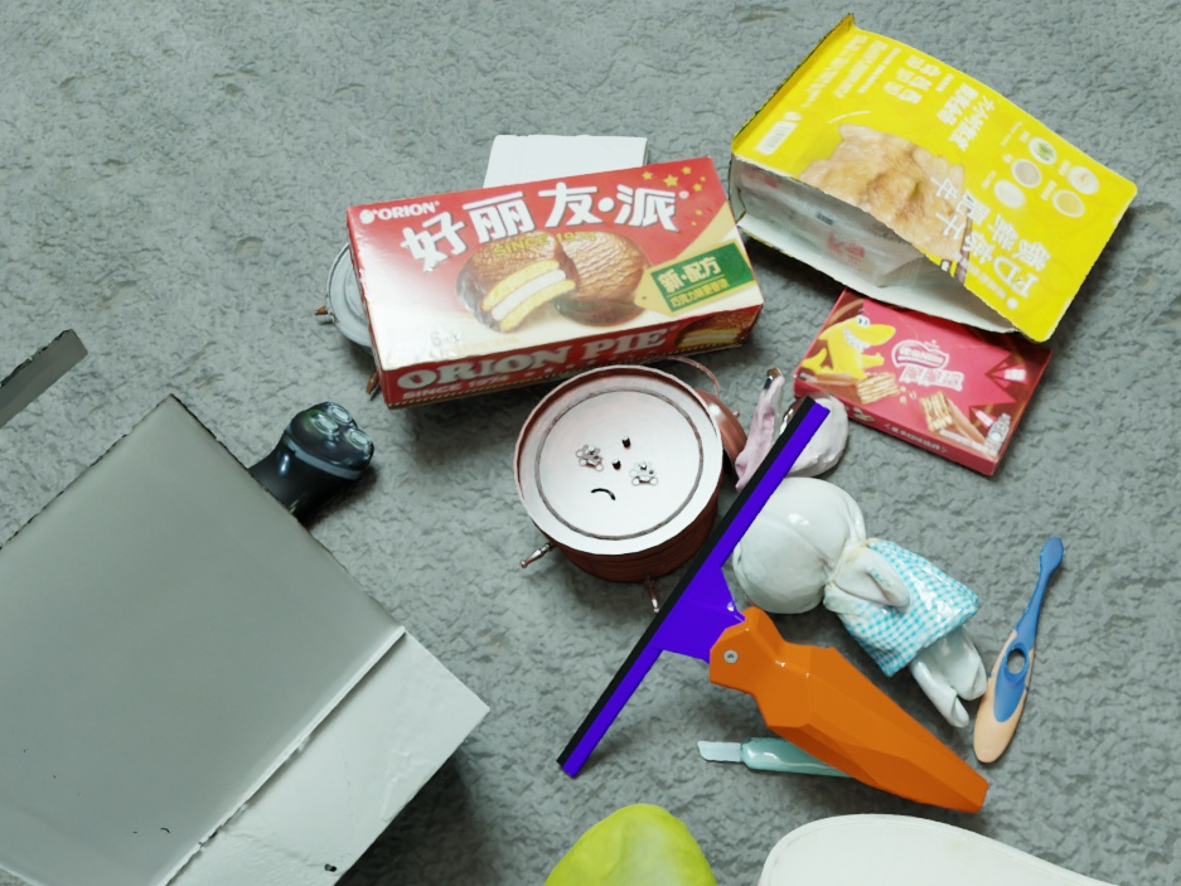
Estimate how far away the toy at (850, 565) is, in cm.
63.7
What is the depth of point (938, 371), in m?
0.70
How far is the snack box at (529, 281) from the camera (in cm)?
71.7
